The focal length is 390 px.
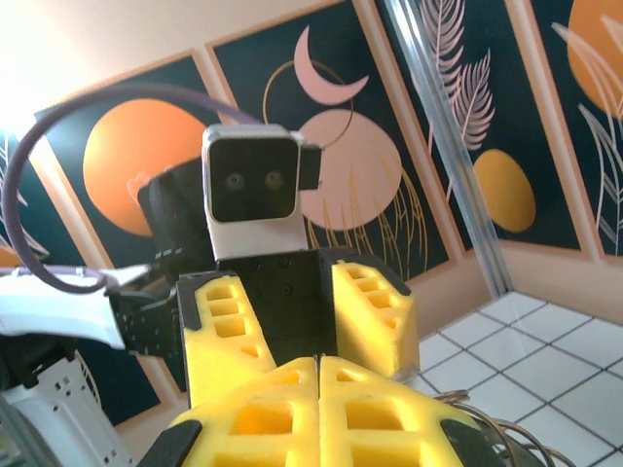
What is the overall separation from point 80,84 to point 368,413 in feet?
2.715

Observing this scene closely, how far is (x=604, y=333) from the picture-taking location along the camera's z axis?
61.4cm

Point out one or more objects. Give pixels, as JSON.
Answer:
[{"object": "keyring", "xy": [506, 433]}]

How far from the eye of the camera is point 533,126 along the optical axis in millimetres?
640

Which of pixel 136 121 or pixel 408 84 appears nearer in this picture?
pixel 136 121

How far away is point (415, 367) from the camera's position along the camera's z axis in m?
0.139

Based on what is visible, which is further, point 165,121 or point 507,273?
point 507,273

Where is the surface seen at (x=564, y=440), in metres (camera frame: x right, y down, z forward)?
(0.313, 0.251, 0.471)

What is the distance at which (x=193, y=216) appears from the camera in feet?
0.821

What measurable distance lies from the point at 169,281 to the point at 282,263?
12.6 centimetres

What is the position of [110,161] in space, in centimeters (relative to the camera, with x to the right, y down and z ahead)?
(-38.1, -14.3, 72.5)

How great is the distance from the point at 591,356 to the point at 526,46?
1.593 ft

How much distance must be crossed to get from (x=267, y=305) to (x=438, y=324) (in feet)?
2.601

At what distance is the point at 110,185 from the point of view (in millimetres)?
729

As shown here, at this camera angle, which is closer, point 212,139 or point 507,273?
point 212,139

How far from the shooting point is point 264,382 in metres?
0.077

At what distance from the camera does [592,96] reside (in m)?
0.526

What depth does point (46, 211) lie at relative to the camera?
0.710 m
